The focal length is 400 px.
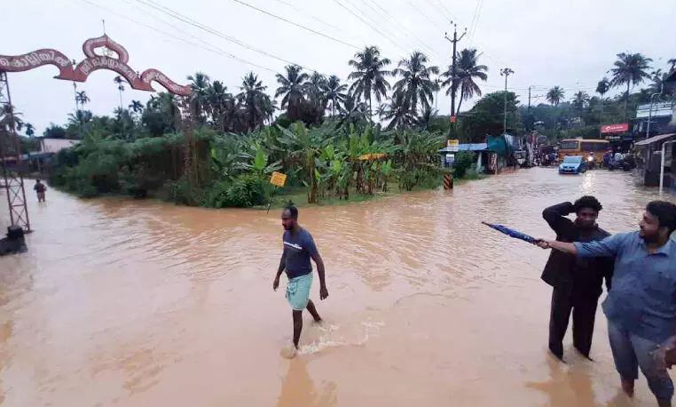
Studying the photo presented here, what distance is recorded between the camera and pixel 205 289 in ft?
22.5

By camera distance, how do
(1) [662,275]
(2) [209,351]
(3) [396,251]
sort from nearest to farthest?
(1) [662,275], (2) [209,351], (3) [396,251]

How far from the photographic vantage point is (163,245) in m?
10.2

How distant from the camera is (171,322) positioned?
18.2 feet

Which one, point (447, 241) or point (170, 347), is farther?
point (447, 241)

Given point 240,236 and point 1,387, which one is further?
point 240,236

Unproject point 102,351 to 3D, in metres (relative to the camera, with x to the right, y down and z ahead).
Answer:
(-2.80, 1.75, 4.76)

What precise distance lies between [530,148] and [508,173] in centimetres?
1336

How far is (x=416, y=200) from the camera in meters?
17.7

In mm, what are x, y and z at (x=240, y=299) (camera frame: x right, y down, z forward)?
(-1541, 1510, 6348)

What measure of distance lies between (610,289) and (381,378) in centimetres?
222

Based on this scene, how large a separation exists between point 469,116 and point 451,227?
34884 mm

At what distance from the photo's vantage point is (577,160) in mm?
30905

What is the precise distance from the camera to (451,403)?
145 inches

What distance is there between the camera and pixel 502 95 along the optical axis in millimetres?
42436

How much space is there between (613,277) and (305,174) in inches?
576

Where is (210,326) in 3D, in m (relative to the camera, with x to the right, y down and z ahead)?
(-1.71, 1.65, 5.38)

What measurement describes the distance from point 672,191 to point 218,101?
39.6 meters

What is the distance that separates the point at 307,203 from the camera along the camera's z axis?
1657 cm

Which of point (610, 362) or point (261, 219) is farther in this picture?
point (261, 219)

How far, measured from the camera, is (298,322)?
4.52m

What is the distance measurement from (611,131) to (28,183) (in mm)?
59230

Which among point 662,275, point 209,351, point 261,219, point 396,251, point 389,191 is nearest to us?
point 662,275
